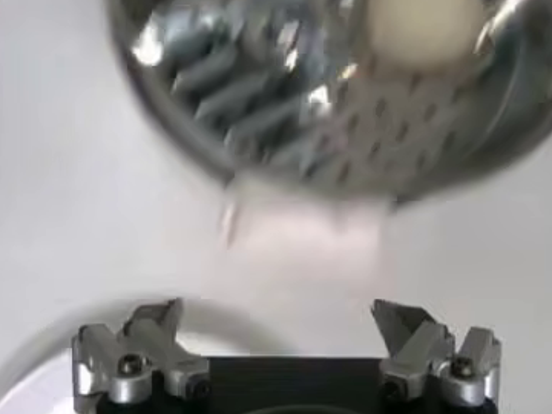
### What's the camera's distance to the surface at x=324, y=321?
Approx. 45.2 cm

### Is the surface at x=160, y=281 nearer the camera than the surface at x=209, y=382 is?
Nope

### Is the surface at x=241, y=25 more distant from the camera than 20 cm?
Yep

